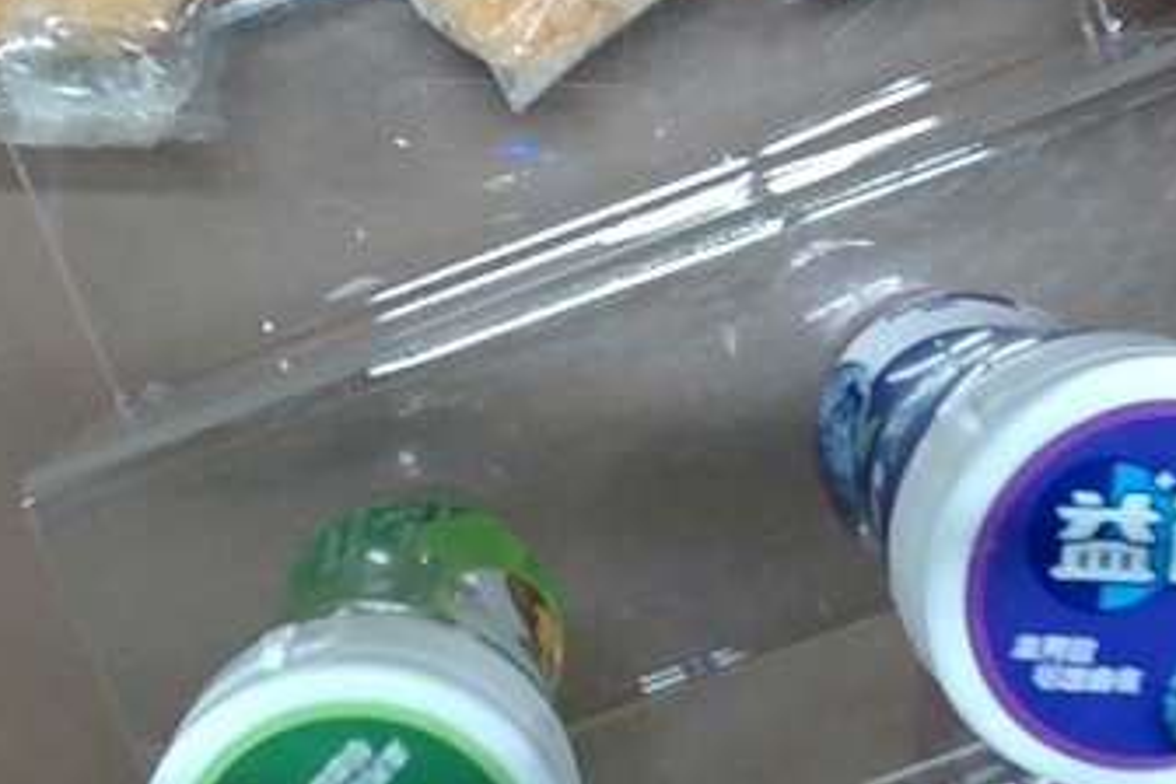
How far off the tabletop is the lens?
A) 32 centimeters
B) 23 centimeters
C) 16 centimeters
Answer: A)
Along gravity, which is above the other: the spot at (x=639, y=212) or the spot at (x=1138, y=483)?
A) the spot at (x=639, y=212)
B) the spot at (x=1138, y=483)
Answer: B)
